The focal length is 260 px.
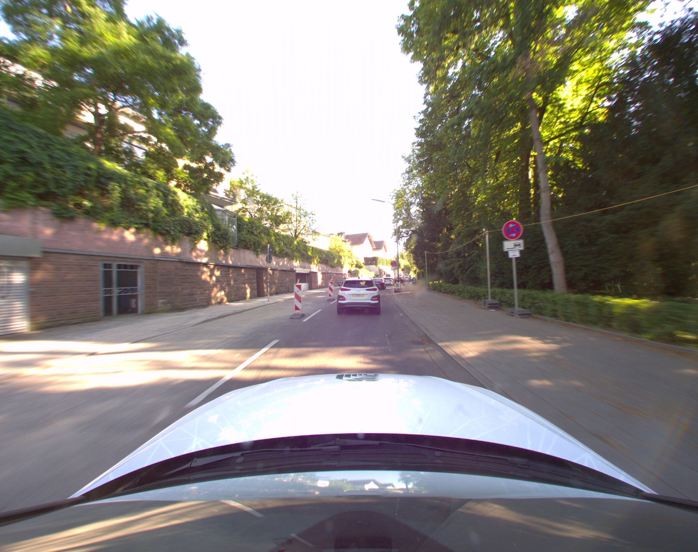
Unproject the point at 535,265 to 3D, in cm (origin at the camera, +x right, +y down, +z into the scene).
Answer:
(737, -37, 1058)

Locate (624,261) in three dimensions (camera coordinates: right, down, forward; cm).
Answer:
(922, -43, 890)

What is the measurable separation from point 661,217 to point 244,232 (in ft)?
69.4

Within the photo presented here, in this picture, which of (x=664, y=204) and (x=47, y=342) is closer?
(x=47, y=342)

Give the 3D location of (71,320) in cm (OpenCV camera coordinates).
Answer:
(-910, 147, 842)

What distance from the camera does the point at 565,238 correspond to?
9813 mm

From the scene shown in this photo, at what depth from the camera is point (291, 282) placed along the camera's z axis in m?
26.7

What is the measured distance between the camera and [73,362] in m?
5.31

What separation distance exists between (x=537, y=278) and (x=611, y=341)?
21.4 ft

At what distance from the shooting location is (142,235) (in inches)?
427

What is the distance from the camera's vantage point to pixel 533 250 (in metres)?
10.6

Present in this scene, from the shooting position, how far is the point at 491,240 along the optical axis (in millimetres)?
13037

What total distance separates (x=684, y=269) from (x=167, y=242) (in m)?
18.8

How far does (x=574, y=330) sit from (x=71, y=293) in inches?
568

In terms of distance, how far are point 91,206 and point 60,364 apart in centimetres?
657

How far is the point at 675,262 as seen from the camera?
358 inches

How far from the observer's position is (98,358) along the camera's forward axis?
217 inches

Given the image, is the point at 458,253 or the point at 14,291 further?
the point at 458,253

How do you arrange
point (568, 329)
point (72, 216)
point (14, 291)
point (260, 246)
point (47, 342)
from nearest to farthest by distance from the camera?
point (568, 329), point (47, 342), point (14, 291), point (72, 216), point (260, 246)

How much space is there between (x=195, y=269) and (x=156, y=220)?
2.69 m

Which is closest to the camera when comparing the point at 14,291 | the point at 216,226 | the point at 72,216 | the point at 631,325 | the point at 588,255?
the point at 631,325

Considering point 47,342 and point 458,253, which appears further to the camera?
point 458,253

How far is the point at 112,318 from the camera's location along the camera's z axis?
10463 millimetres
